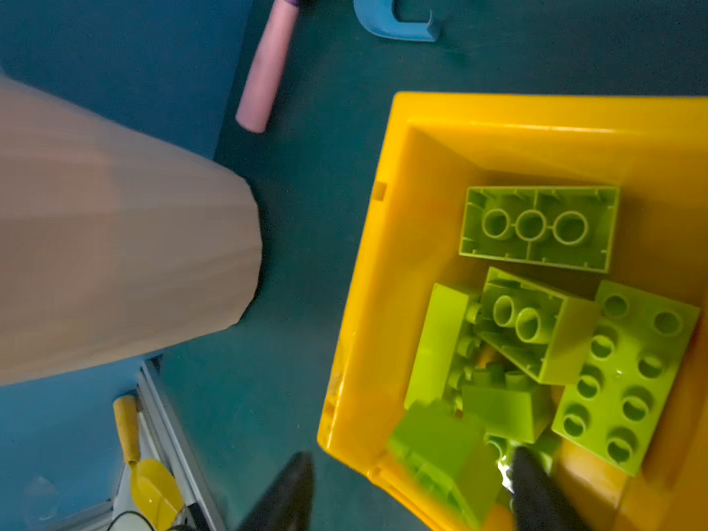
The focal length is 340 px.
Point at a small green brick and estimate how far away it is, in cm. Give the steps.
Location: (449, 344)
Opposite edges: (418, 344), (472, 357)
Apparent size = sqrt((472 - 418)^2 + (357 - 344)^2) = 56 px
True size ≈ 2.5 cm
Distance from the camera = focal length * true size / apparent size = 340 * 2.5 / 56 = 15.2 cm
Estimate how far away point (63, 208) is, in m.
0.19
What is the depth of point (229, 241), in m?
0.28
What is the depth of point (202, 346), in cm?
38.9
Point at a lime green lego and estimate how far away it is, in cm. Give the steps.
Location: (613, 404)
Opposite edges: (597, 454), (651, 293)
Apparent size = sqrt((651 - 597)^2 + (454 - 293)^2) = 170 px
True size ≈ 5.8 cm
Distance from the camera = focal length * true size / apparent size = 340 * 5.8 / 170 = 11.6 cm
